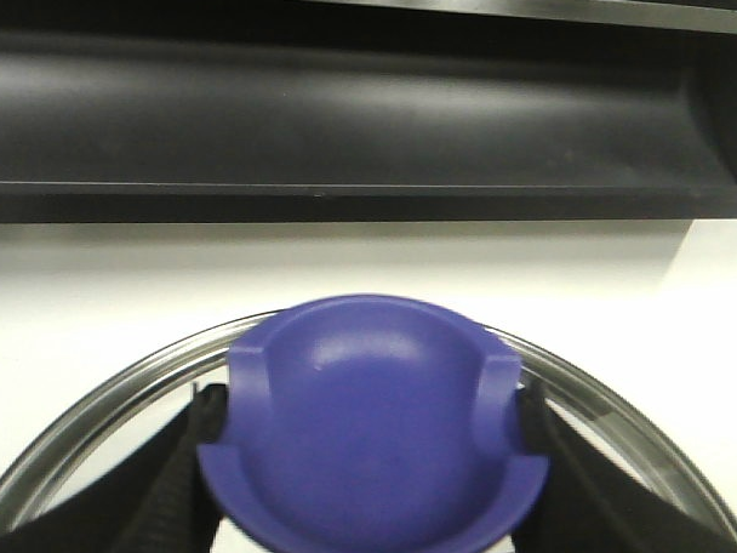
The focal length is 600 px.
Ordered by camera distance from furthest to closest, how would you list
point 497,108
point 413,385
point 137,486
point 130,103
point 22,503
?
point 497,108
point 130,103
point 22,503
point 413,385
point 137,486

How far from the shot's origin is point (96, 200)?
31.1cm

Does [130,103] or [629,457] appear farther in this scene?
[130,103]

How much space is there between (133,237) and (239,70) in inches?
5.02

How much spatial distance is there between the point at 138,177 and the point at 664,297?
412mm

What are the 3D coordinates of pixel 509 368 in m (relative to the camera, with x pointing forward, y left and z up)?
(0.116, -0.027, -0.018)

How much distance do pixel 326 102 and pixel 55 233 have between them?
187 mm

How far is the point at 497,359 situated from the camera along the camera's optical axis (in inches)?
4.57

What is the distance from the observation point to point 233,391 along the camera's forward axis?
110 mm

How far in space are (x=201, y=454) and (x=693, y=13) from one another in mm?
387

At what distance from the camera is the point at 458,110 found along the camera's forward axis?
1.241ft

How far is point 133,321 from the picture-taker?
1.311 feet

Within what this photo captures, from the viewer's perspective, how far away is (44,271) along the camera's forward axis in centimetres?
37.9

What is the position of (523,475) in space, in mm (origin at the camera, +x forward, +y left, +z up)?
(95, -24, -31)

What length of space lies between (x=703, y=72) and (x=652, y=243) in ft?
0.432

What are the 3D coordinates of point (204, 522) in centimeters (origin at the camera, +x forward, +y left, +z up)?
(9.8, 2.6, -3.9)

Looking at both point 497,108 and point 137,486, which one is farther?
point 497,108

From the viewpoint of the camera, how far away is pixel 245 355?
0.367 feet

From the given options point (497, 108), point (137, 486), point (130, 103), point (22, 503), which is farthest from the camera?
point (497, 108)

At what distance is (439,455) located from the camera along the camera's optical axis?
0.110 metres

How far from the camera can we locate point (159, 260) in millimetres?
394

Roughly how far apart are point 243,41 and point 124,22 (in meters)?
0.064

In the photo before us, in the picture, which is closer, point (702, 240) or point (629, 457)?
point (629, 457)
